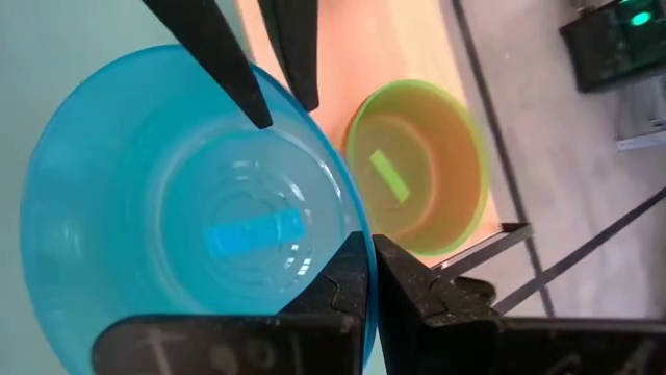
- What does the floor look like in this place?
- The floor is a plain grey surface with dark lines running across it.
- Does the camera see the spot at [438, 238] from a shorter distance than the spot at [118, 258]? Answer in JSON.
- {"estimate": false}
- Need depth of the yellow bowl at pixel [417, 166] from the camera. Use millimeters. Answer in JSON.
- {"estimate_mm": 296}
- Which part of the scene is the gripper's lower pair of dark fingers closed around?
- The rim of the blue bowl
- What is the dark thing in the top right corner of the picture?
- It is a dark, boxy object with a glowing green light on it.
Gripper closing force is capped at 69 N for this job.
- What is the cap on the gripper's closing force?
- 69 N
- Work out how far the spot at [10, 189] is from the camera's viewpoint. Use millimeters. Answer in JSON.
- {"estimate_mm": 295}
